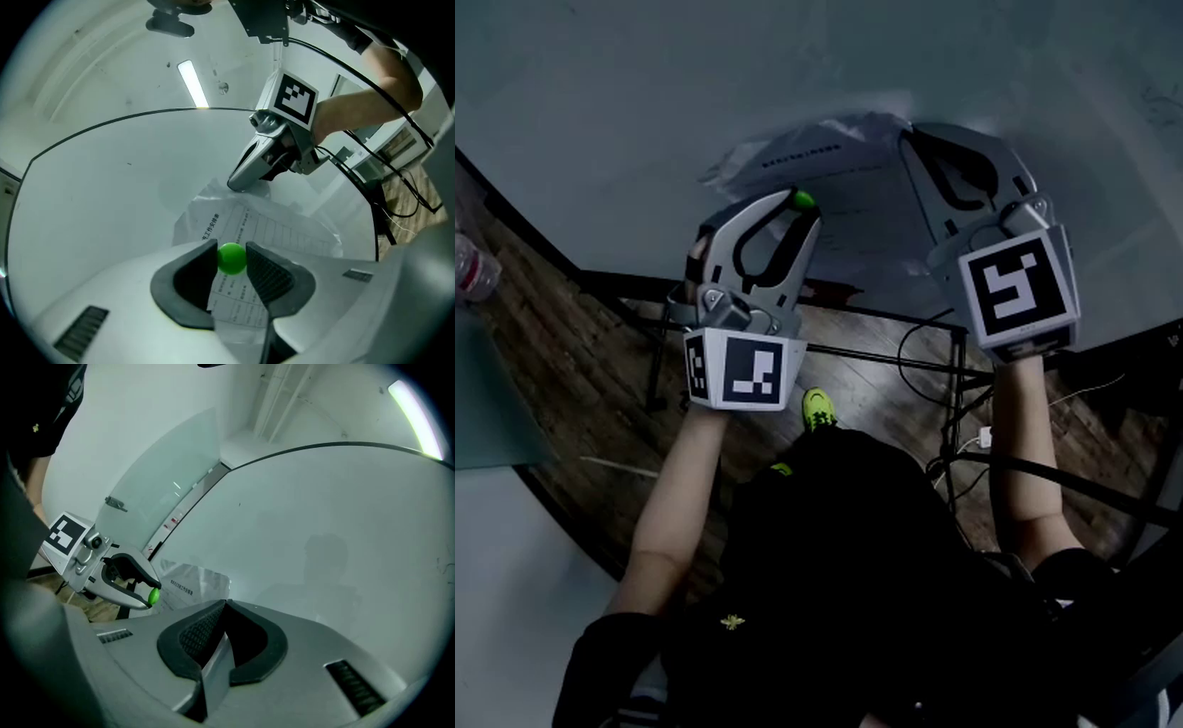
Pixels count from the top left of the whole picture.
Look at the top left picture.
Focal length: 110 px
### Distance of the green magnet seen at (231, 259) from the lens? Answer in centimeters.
About 10.1 cm from the camera.

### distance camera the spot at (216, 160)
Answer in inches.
Somewhere near 9.4 in.

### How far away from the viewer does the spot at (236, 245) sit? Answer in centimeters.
Somewhere near 10.9 cm.

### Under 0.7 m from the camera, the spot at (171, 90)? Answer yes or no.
No.

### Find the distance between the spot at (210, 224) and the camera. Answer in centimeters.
14.8 cm or so.

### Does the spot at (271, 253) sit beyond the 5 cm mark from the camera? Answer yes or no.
Yes.

